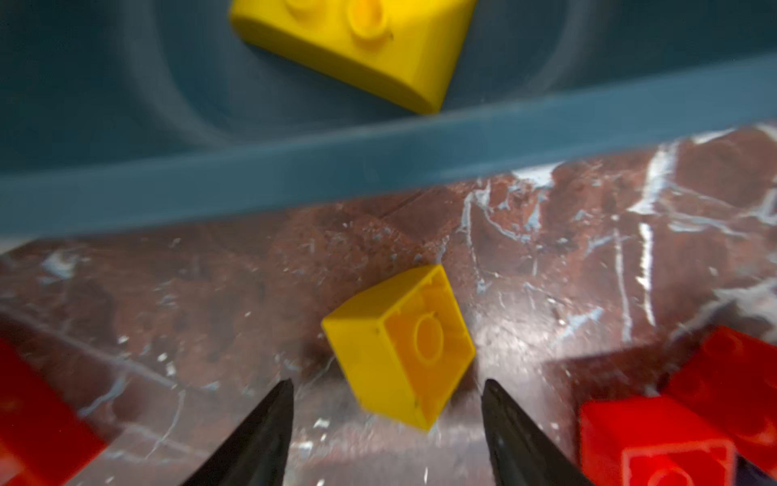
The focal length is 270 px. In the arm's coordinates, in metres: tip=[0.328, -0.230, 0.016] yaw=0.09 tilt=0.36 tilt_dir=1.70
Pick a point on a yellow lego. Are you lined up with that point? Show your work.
Yellow lego: pixel (400, 344)
Going straight down, the gripper lands at: (384, 383)
Gap right in the picture ≈ 0.004 m
Gap up in the picture ≈ 0.026 m
Picture right, in the arm's axes = (cos(yaw), sin(yaw)) = (cos(0.09), sin(0.09)) = (0.996, 0.090)
Picture up, in the arm's axes = (-sin(yaw), cos(yaw)) = (-0.090, 0.996)
Move = gap right * picture right + gap up * picture up = 0.004 * (0.996, 0.090) + 0.026 * (-0.090, 0.996) = (0.002, 0.026) m
New position = tip + move = (0.328, -0.230) + (0.002, 0.026) = (0.330, -0.204) m
Distance to move = sqrt(0.002^2 + 0.026^2) = 0.026 m
Lined up (within 0.02 m)? 0.026 >= 0.02, so no
